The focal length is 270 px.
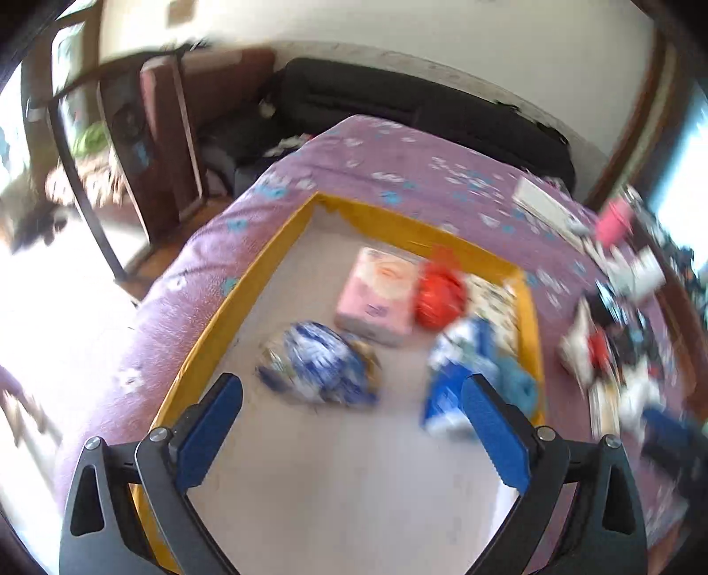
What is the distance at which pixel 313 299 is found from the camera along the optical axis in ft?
0.718

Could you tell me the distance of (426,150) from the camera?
0.513 meters

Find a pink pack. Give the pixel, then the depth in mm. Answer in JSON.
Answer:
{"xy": [377, 296], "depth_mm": 206}

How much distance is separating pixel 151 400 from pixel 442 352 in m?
0.207

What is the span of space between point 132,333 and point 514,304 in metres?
0.344

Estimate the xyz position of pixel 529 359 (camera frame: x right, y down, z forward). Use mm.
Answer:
(148, 51, 188)

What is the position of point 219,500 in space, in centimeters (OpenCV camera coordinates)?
(-8.0, 12.1, 11.4)

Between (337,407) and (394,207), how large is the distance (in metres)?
0.246

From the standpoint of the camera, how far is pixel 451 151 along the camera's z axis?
54.4 cm

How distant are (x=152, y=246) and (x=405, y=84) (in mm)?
1405

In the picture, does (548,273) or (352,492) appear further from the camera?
(548,273)

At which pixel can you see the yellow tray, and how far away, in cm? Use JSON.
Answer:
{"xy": [248, 282], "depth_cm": 18.3}

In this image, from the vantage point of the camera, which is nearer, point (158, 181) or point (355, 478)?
point (355, 478)

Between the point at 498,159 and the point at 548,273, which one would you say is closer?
the point at 548,273

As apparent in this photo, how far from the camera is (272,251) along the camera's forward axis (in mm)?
210

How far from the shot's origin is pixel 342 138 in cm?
44.7

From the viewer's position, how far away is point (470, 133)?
117.9 centimetres

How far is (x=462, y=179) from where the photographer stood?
45.3 centimetres

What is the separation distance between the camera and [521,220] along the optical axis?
40.3cm
